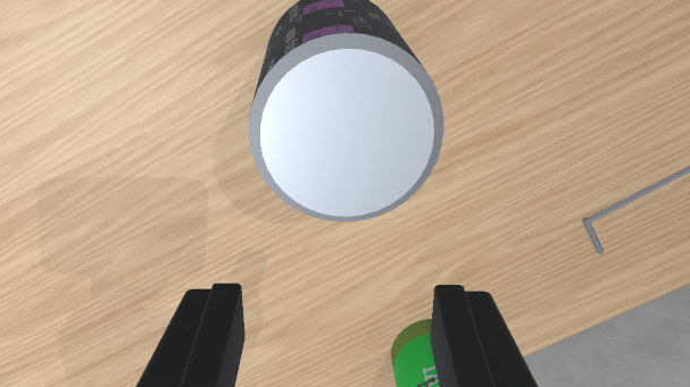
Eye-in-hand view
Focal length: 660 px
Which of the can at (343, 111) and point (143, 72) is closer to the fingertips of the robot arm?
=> the can at (343, 111)
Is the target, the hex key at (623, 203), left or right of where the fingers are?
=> right
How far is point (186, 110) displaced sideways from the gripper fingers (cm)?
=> left: 7.7 cm
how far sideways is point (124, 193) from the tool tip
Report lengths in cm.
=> left: 11.5 cm
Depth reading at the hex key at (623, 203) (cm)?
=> 36.6 cm
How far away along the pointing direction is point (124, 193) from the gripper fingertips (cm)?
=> 22.7 cm
